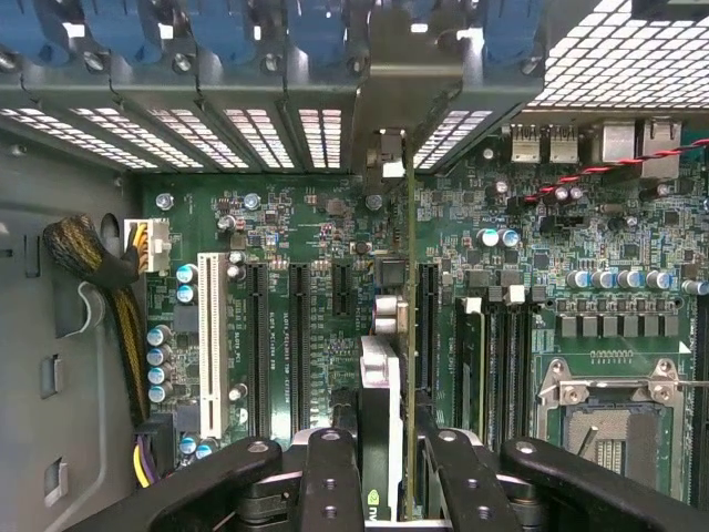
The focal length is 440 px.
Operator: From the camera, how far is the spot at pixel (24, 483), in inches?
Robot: 5.5 inches.
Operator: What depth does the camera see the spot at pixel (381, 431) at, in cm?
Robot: 12.5 centimetres.
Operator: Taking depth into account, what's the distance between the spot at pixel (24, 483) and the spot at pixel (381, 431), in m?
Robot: 0.119 metres.
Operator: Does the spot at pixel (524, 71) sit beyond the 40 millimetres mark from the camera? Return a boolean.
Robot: True
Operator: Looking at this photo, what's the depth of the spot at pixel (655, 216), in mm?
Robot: 217 millimetres.
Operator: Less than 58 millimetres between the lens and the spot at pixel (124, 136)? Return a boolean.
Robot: False
